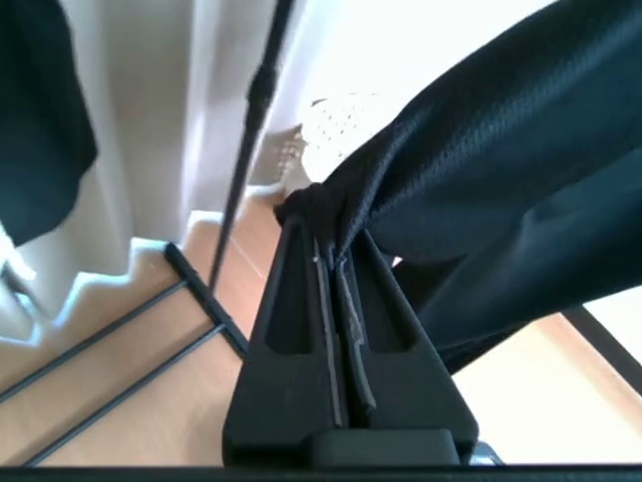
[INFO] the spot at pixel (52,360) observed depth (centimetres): 102.2
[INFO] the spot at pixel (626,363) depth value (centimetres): 150.4
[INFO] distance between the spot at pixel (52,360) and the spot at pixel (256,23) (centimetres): 90.4
